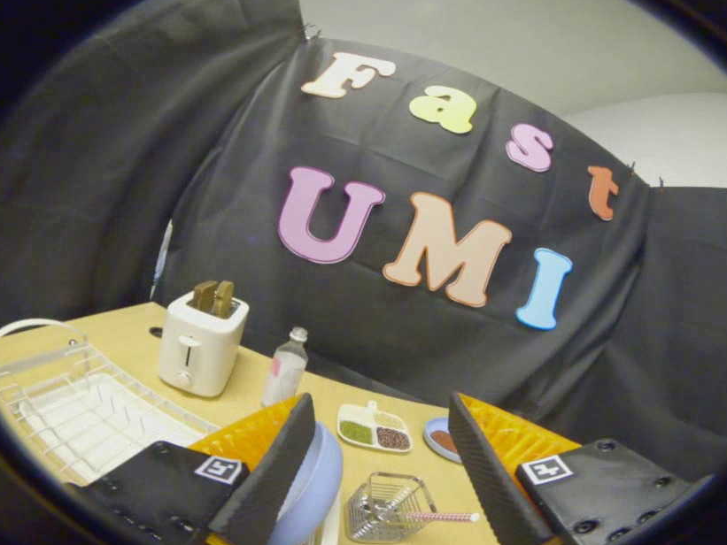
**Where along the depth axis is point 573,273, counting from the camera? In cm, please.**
Around 84.3 cm.

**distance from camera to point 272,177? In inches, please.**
The depth is 34.5 in.

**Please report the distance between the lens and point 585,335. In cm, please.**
Its depth is about 80.9 cm.

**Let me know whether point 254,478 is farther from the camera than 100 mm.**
no

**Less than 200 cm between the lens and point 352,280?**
yes

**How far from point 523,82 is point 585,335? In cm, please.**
roughly 212.0 cm

